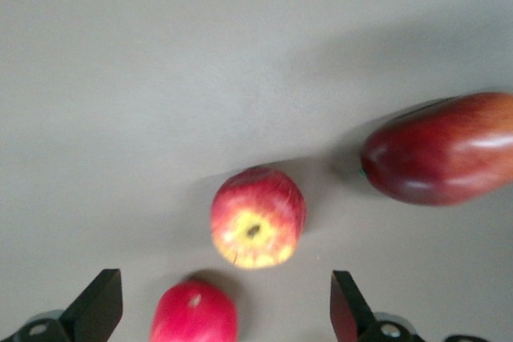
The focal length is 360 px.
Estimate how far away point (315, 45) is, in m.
0.26
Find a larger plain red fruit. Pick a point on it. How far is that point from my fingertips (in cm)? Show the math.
Where the fingertips would meet: pixel (225, 288), depth ~ 16.4 cm
Larger plain red fruit: pixel (193, 327), depth ~ 26.9 cm
Forward = object depth - fingertip depth = 26.9 - 16.4 = 10.5 cm
Right of the fingertips ~ -3.1 cm
Down from the fingertips ~ 7.0 cm
Distance = sqrt(forward**2 + right**2 + down**2) = sqrt(10.5**2 + (-3.1)**2 + 7.0**2) = 13.0 cm
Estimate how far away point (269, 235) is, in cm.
23.7
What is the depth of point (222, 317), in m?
0.28
